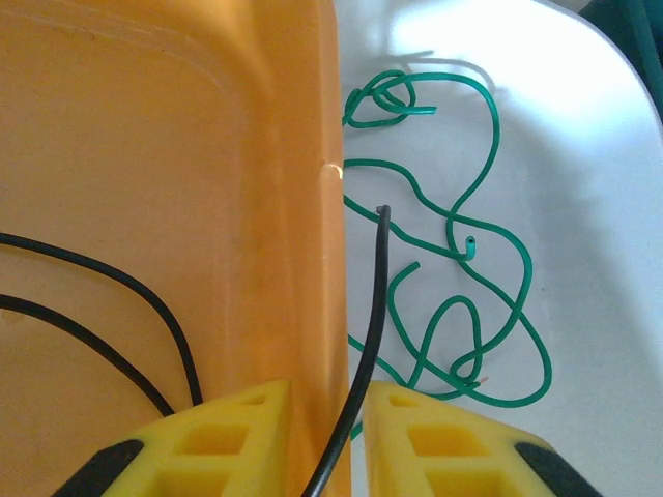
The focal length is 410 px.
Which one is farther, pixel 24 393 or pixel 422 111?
pixel 422 111

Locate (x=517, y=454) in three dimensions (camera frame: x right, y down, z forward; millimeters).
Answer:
(29, 31, 61)

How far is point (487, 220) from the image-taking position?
0.207 meters

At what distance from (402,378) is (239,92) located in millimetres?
133

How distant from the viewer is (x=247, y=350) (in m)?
0.140

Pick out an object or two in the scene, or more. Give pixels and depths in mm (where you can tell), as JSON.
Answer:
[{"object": "green cable", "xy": [453, 222]}, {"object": "white tray", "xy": [580, 207], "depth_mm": 203}, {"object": "orange tray", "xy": [156, 155], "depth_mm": 147}]

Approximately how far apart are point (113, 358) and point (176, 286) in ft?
0.098

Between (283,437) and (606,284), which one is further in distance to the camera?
(606,284)

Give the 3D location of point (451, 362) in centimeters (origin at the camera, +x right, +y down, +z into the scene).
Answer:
(5.6, 4.9, 18.1)

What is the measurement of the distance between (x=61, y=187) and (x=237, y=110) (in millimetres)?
68

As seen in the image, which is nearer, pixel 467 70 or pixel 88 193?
pixel 88 193

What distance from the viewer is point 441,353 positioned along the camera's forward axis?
18.0cm

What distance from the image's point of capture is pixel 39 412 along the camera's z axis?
120 millimetres

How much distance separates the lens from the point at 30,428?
0.118 metres

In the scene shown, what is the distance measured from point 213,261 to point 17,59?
0.095 metres

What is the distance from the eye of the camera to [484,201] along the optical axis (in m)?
0.209

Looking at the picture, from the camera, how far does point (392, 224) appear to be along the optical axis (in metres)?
0.184

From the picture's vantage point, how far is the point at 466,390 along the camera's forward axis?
181 mm
